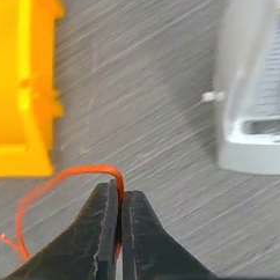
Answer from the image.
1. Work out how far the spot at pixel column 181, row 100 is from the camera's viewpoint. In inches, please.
Roughly 15.8 in from the viewpoint.
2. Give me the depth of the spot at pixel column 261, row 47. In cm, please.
Depth: 23.4 cm.
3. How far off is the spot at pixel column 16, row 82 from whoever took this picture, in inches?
About 16.9 in.
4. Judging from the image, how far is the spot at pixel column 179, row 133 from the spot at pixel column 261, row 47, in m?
Close to 0.169 m.
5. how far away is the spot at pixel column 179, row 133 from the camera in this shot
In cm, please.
It's 39.7 cm away.
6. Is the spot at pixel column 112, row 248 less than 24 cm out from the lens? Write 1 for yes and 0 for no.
1
